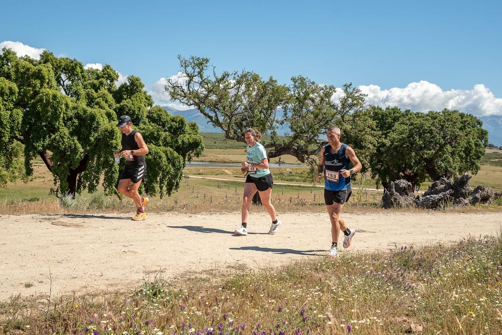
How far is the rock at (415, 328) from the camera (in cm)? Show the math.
Opposite edges: (408, 327), (422, 329)
True span ≈ 15.4 cm
Span in the image = √((422 − 408)² + (329 − 327)²) = 14 px
Focal length ≈ 420 px
Distance = focal length × true span / span in the image = 420 × 15.4 / 14 = 462.0 cm
